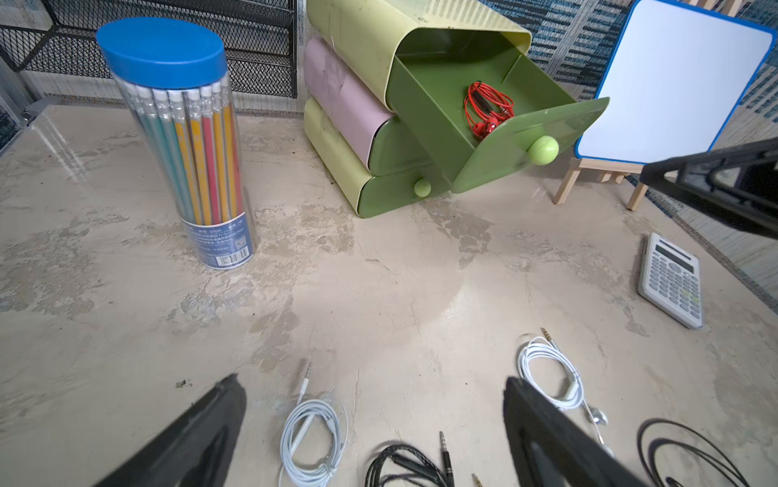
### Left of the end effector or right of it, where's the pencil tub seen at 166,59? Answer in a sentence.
The pencil tub seen at 166,59 is positioned to the gripper's left.

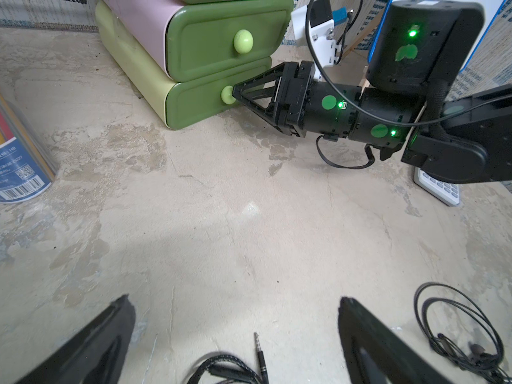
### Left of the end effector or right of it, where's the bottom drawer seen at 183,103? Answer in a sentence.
The bottom drawer seen at 183,103 is positioned to the gripper's left.

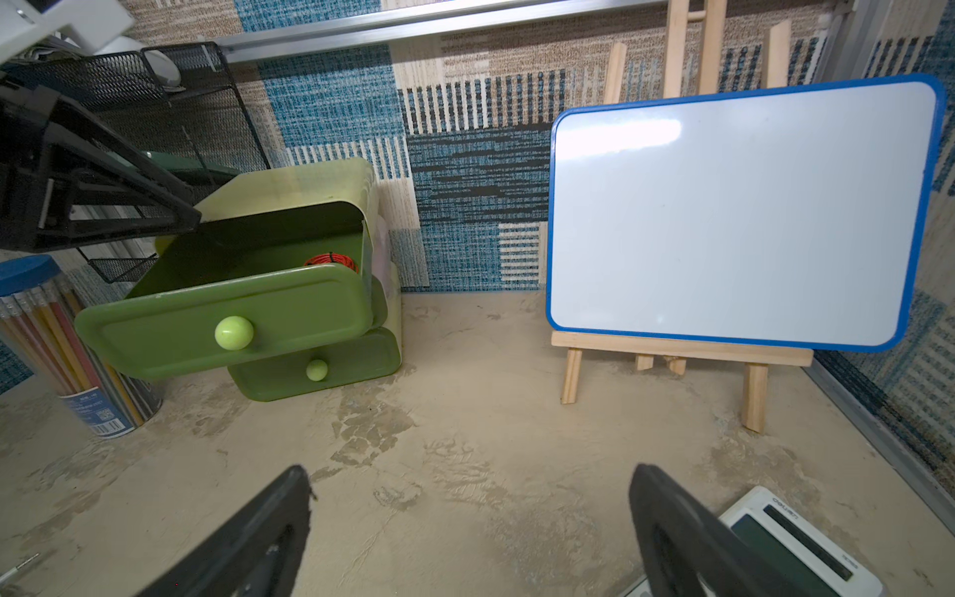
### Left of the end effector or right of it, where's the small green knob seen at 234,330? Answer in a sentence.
The small green knob seen at 234,330 is positioned to the gripper's left.

